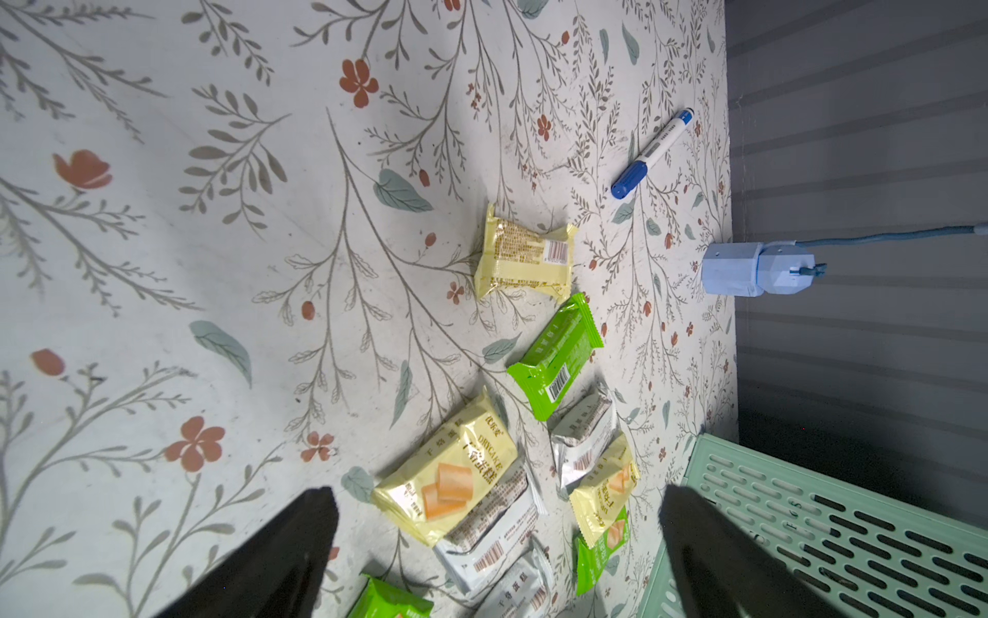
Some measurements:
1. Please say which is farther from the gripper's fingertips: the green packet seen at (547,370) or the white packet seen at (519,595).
The white packet
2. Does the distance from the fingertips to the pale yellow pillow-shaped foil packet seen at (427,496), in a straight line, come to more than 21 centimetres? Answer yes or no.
No
